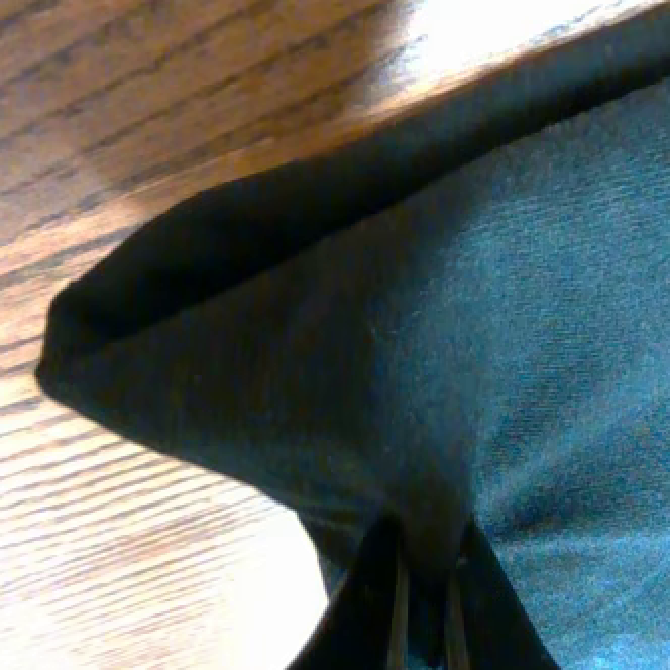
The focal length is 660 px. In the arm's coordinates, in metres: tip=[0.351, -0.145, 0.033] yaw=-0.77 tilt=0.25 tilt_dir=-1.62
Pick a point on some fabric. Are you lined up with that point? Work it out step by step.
Fabric: at (630, 319)
Going straight down, the gripper lands at: (412, 484)
Gap right in the picture ≈ 0.038 m
Gap up in the picture ≈ 0.021 m
Picture right, in the arm's axes = (cos(yaw), sin(yaw)) = (cos(-0.77), sin(-0.77)) = (0.718, -0.696)
Picture up, in the arm's axes = (-sin(yaw), cos(yaw)) = (0.696, 0.718)
Move = gap right · picture right + gap up · picture up = 0.038 · (0.718, -0.696) + 0.021 · (0.696, 0.718) = (0.042, -0.011) m
Target = tip + move = (0.351, -0.145) + (0.042, -0.011) = (0.393, -0.156) m
Length of the move = √(0.042² + (-0.011)²) = 0.043 m
Lined up (within 0.02 m)? 0.043 ≥ 0.02, so no
